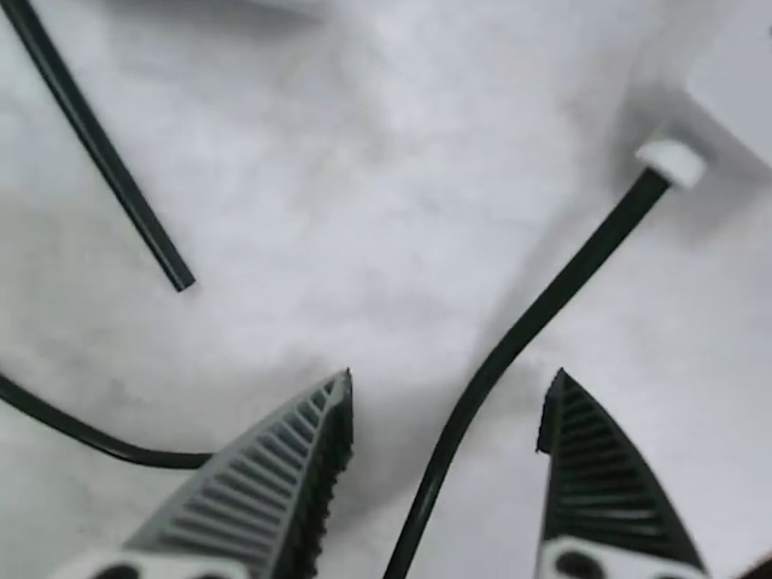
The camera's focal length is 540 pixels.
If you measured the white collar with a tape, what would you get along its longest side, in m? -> It's about 0.012 m long.
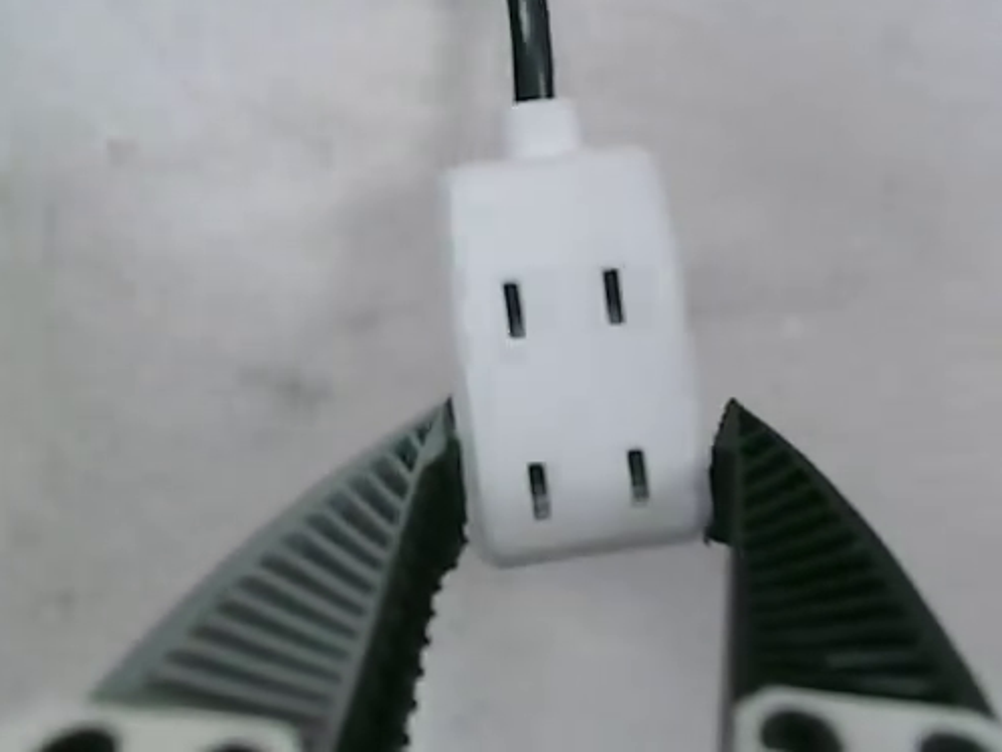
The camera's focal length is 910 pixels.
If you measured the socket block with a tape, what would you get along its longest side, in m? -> It's about 0.047 m long.
